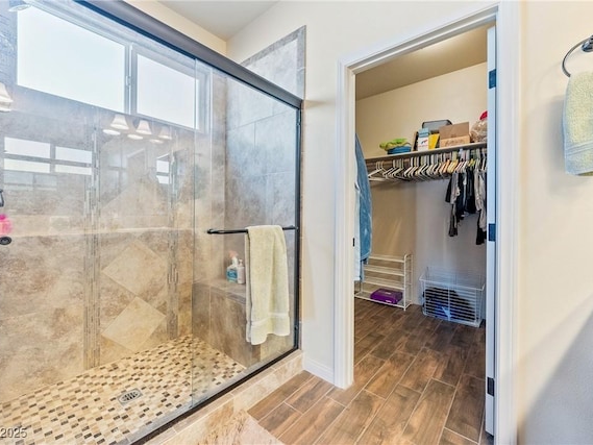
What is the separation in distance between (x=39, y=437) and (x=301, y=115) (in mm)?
2339

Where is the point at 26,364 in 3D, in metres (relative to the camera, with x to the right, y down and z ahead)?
(-1.67, 0.88, 1.65)

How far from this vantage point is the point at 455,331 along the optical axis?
2.45 meters

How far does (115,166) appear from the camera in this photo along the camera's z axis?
207cm

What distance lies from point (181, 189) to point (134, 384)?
1.51 meters

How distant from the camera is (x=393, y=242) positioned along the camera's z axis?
3325 millimetres

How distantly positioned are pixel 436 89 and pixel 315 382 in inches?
126

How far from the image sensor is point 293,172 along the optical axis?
1.95m

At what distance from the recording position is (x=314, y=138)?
72.7 inches

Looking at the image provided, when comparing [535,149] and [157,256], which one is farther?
[157,256]

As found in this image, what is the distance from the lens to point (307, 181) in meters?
1.88

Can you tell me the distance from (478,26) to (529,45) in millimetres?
279

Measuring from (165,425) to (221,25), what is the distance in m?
3.04

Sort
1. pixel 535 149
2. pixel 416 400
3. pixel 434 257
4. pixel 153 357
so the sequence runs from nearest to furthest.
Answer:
1. pixel 535 149
2. pixel 416 400
3. pixel 153 357
4. pixel 434 257

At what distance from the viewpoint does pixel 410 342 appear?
88.7 inches

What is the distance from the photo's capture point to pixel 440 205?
117 inches

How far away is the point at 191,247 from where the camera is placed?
7.70ft

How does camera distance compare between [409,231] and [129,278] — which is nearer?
[129,278]

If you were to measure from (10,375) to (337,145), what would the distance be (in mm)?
2434

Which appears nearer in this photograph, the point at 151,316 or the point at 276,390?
the point at 276,390

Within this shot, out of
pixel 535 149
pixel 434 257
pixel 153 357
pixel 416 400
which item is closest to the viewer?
pixel 535 149

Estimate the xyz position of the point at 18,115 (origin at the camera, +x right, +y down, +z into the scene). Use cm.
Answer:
(-174, -67, 166)

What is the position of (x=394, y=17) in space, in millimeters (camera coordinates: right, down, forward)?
(566, -1184, 1492)
